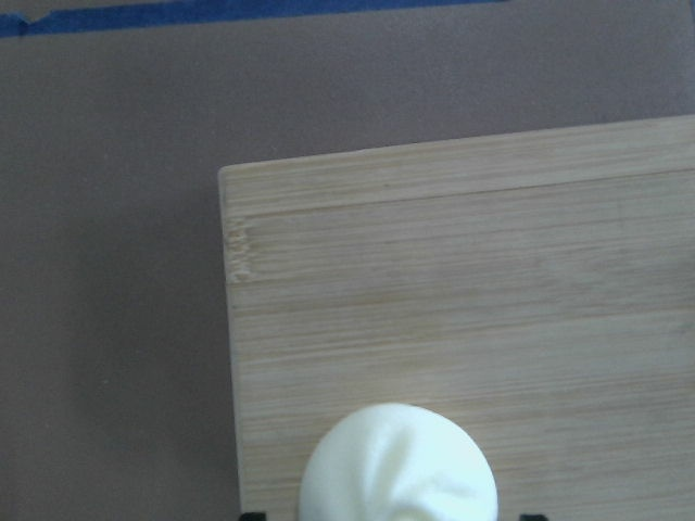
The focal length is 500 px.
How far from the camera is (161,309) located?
0.618 ft

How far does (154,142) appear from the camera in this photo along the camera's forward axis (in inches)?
7.68

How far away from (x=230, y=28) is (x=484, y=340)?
154mm

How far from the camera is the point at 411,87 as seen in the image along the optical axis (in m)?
0.20

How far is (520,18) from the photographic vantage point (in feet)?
0.65

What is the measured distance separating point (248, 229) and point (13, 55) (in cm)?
12.5

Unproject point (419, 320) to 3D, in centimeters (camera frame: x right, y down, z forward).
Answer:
(2.4, 2.1, 16.9)

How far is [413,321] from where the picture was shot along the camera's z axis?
16.9 cm

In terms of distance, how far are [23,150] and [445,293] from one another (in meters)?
0.17

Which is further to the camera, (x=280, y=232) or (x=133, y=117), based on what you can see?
(x=133, y=117)

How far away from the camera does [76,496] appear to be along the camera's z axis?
7.18 inches

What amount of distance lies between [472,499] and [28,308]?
0.17 metres

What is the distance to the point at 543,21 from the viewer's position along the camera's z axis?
0.20m

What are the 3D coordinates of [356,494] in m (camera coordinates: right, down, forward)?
(0.002, 0.063, 0.134)

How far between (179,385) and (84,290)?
5.2 centimetres

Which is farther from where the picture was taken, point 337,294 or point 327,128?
point 327,128

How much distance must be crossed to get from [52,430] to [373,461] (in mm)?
125

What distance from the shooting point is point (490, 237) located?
0.17 metres

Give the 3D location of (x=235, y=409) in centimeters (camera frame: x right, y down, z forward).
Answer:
(-3.8, 5.1, 16.8)

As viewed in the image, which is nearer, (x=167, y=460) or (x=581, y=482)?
(x=581, y=482)

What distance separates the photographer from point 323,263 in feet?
0.56
